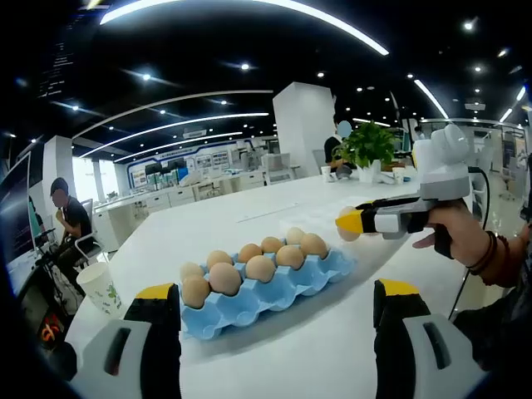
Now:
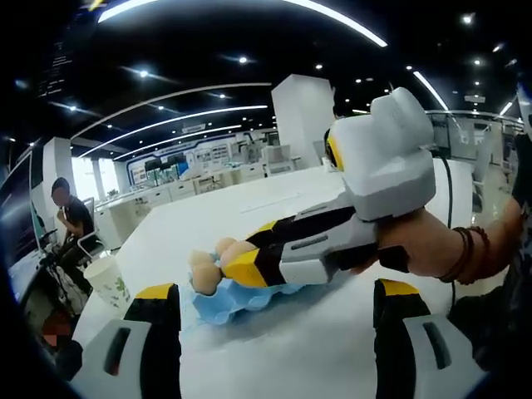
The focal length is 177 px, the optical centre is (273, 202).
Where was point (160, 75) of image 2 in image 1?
[162, 78]
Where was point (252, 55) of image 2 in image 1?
[254, 62]
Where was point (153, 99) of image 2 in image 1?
[155, 103]
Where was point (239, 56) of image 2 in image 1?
[241, 62]
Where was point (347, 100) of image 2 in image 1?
[347, 109]
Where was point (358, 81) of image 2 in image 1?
[359, 89]
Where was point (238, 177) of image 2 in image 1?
[238, 184]
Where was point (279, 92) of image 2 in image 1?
[280, 100]
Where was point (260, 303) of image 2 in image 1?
[247, 319]
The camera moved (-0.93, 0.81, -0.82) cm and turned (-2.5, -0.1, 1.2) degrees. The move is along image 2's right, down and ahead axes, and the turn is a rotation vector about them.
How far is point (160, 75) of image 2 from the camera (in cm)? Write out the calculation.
Same point in image 1: (162, 78)
Lens distortion: too large to triangulate
Depth ≈ 209.8 cm
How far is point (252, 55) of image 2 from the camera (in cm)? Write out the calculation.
Same point in image 1: (254, 62)
Lens distortion: too large to triangulate
Depth ≈ 242.0 cm
